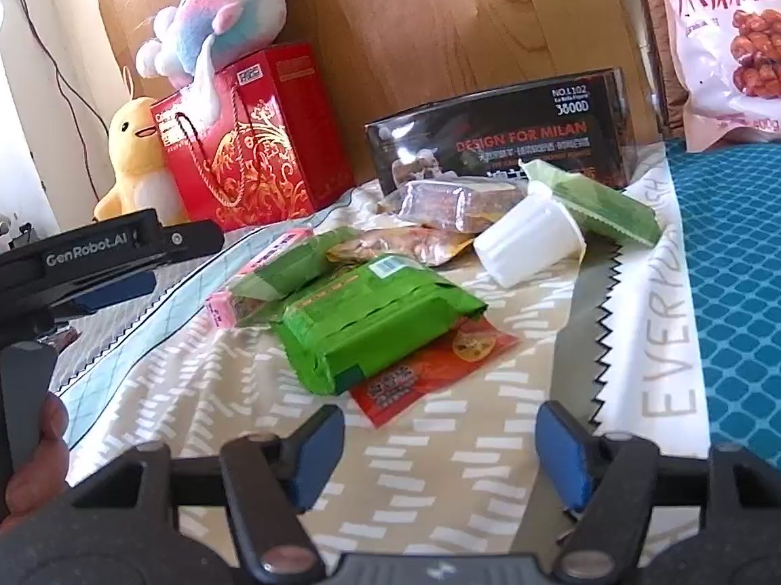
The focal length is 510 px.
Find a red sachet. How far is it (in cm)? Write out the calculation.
Location: (429, 370)
Endpoints: (363, 412), (498, 330)
Size in pixels = √((498 − 363)² + (412 − 330)²) = 158 px
Actual size ≈ 6.5 cm
Distance from the camera = focal length × actual size ÷ size in pixels = 510 × 6.5 ÷ 158 = 21.0 cm
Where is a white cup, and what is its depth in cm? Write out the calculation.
Location: (528, 240)
Endpoints: (495, 280), (566, 209)
Size in pixels = √((566 − 495)² + (280 − 209)²) = 100 px
Actual size ≈ 4.8 cm
Distance from the camera = focal length × actual size ÷ size in pixels = 510 × 4.8 ÷ 100 = 24.5 cm
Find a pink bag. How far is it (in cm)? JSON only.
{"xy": [769, 31], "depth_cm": 28.7}
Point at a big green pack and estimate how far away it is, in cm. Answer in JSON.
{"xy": [368, 320], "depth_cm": 19.8}
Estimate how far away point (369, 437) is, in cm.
17.5
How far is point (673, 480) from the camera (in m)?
0.082
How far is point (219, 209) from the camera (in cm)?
57.3
